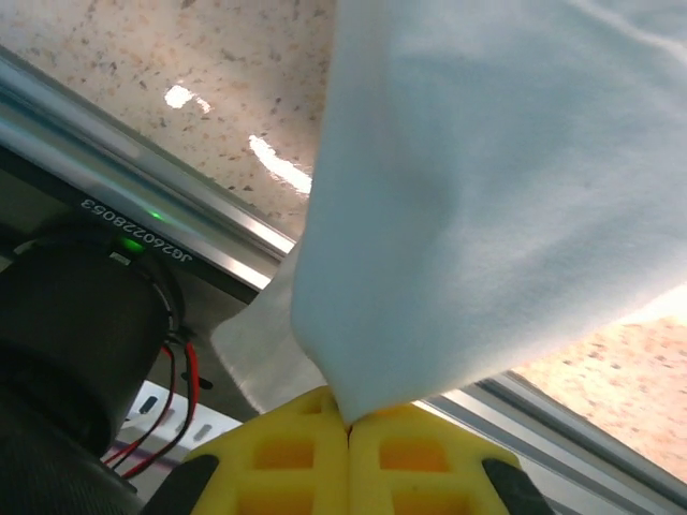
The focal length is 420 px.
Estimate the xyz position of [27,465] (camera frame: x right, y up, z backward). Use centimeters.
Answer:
(-6.0, -4.0, -7.9)

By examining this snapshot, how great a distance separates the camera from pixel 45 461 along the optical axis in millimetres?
83

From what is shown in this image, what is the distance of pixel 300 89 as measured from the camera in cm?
14.1

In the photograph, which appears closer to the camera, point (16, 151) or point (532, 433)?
point (16, 151)

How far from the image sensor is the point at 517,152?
0.390ft

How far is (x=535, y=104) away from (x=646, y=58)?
0.034 metres

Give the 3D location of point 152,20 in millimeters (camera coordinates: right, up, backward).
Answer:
(-60, 74, -130)

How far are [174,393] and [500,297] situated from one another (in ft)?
0.592

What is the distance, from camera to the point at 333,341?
3.18 inches

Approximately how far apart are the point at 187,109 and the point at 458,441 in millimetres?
133

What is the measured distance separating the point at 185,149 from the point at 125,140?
2.1 centimetres

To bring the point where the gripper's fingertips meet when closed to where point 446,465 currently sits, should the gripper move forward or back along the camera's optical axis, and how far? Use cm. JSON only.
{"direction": "back", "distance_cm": 2.7}

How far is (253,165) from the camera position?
15.5 cm

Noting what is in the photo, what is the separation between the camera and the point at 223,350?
7.57 inches

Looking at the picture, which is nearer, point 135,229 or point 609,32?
point 609,32

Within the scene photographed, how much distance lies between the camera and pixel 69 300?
0.129 m

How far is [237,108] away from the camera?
0.473ft

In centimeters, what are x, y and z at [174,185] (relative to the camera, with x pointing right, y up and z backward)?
(-6.4, 2.7, -15.8)

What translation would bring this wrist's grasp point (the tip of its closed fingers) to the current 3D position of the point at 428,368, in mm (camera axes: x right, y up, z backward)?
(15, 13, 14)

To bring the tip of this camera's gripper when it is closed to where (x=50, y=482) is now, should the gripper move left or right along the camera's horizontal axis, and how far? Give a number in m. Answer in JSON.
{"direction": "left", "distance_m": 0.059}

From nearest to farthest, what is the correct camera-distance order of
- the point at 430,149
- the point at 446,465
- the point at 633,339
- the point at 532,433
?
the point at 446,465, the point at 430,149, the point at 633,339, the point at 532,433

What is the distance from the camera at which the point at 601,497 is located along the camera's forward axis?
0.891 feet

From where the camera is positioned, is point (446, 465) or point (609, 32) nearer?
point (446, 465)

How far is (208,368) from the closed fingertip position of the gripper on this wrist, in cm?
12.7

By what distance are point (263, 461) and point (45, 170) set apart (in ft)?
0.467

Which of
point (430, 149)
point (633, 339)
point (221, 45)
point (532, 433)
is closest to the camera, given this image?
point (430, 149)
